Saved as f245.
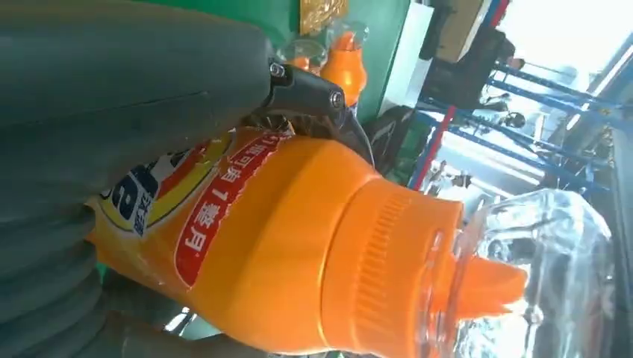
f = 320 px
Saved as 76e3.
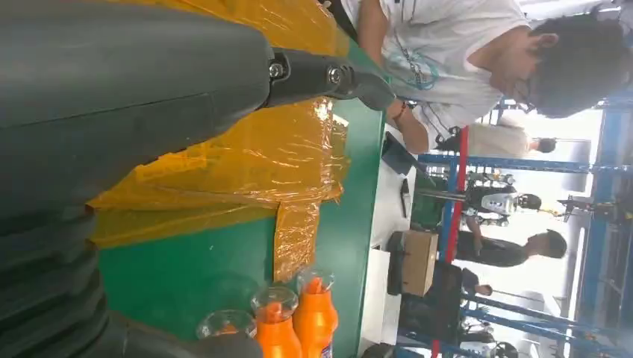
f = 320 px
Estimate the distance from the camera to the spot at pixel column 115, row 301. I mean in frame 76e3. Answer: 25.7 centimeters
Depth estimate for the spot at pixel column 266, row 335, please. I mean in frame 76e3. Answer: 38.1 centimeters
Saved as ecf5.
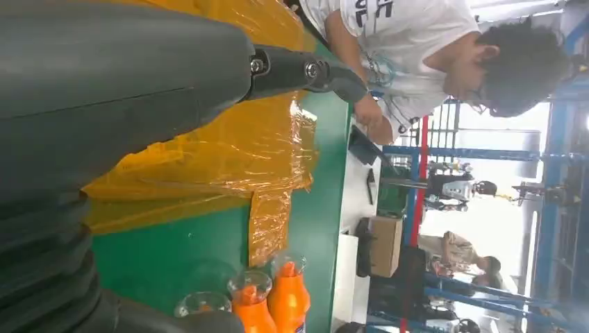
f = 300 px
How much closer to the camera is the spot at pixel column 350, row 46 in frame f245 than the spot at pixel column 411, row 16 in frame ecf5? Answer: 24.3 centimeters
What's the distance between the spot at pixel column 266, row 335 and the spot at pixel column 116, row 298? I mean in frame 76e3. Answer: 18.4 centimeters
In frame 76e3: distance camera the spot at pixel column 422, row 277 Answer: 106.1 centimeters
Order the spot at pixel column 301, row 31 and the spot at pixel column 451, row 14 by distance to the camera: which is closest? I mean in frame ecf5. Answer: the spot at pixel column 301, row 31
